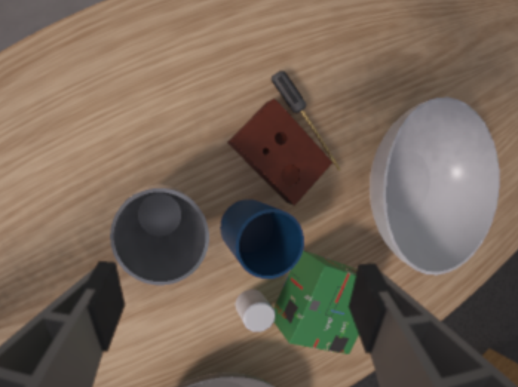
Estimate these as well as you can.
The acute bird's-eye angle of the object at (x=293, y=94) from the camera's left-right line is 54 degrees.
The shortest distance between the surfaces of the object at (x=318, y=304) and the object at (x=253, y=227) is 3 cm.
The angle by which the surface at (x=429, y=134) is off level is 44 degrees.
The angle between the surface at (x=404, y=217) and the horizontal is 14 degrees.
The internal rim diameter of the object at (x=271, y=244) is 5 cm.
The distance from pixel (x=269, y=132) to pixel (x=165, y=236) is 14 cm.
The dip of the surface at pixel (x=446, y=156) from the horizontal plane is 43 degrees.
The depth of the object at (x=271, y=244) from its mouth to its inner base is 7 cm.
